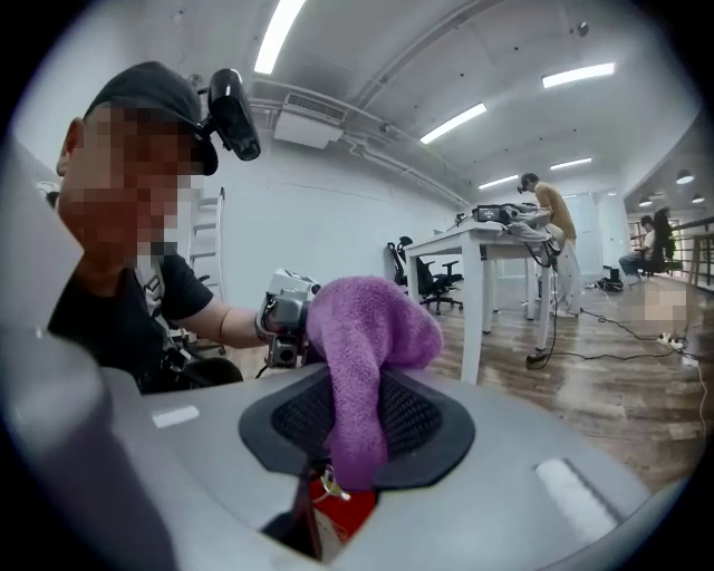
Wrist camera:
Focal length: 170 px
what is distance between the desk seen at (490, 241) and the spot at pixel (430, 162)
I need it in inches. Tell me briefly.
Going straight from the desk seen at (490, 241) to the spot at pixel (430, 162) covers 172.5 inches.

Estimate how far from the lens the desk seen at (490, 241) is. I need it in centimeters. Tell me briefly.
The depth of the desk seen at (490, 241) is 56.6 centimeters.

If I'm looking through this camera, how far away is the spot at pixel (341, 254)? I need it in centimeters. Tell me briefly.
Seen from the camera, the spot at pixel (341, 254) lies at a depth of 273.1 centimeters.

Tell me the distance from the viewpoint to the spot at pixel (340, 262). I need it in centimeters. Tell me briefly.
The spot at pixel (340, 262) appears at a camera distance of 271.5 centimeters.

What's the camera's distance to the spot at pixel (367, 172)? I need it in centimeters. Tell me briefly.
The depth of the spot at pixel (367, 172) is 303.3 centimeters.

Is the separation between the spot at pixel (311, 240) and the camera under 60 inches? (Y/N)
N

